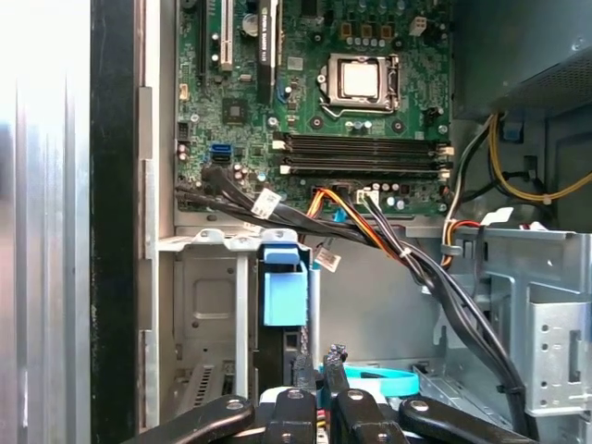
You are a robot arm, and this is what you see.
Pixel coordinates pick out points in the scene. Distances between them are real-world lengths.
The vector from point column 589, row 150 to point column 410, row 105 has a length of 6 inches.
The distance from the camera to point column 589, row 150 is 12 inches.
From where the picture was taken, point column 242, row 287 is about 7 inches away.
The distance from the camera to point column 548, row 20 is 9 inches.
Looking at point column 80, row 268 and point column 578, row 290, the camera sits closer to point column 578, row 290.
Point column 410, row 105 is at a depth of 13 inches.
